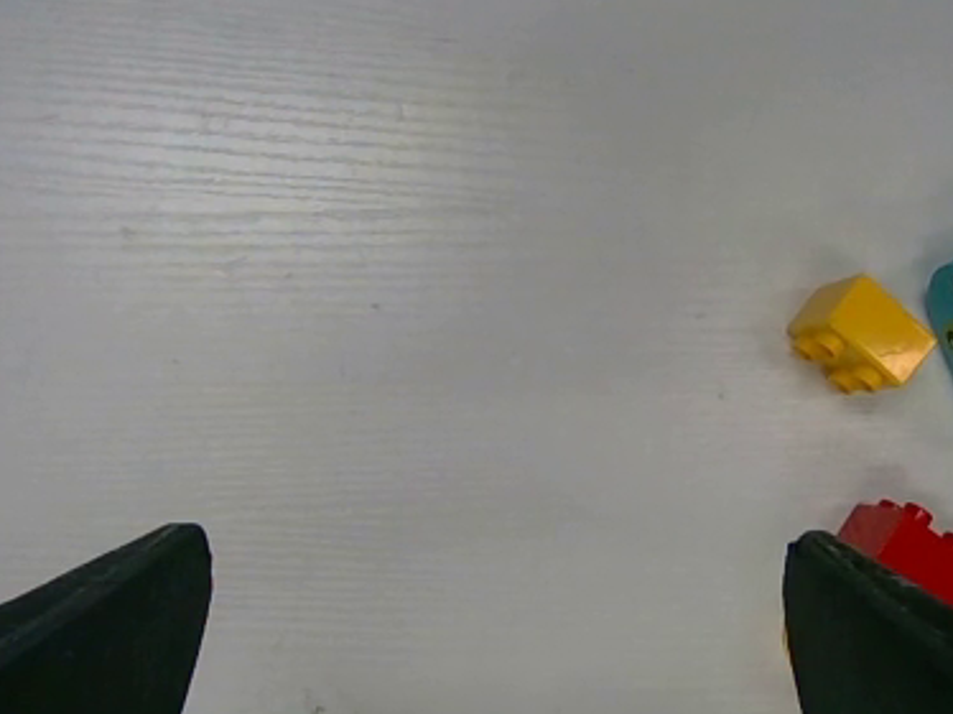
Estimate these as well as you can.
Operator: i wonder if the yellow brick seen at [854, 330] is wider than 5 cm
Robot: Nope
